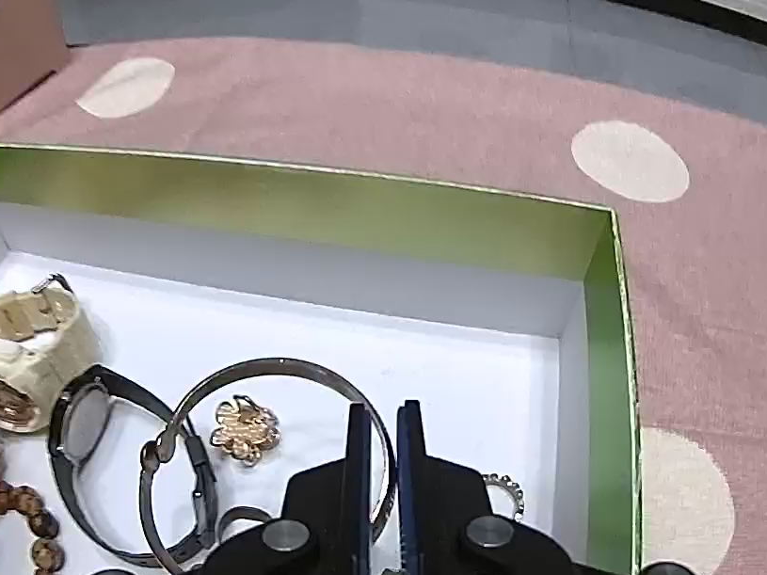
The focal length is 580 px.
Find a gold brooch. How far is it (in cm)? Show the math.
Position in the image: (246, 432)
Endpoints: (215, 411), (273, 446)
Size in pixels = sqrt((273 - 215)^2 + (446 - 411)^2) = 68 px
True size: about 2.3 cm
Depth = focal length * true size / size in pixels = 580 * 2.3 / 68 = 19.6 cm
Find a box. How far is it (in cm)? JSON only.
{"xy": [481, 304], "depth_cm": 21.8}
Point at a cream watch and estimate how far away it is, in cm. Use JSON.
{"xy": [31, 356], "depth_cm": 17.6}
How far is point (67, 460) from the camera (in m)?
0.170
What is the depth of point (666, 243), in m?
0.266
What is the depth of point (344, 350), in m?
0.223
